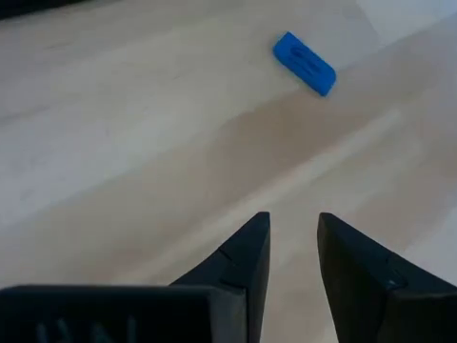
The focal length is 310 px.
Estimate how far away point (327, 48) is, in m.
0.234
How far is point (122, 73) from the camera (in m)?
0.175
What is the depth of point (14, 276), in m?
0.138
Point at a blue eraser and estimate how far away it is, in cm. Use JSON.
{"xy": [296, 56], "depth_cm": 21.4}
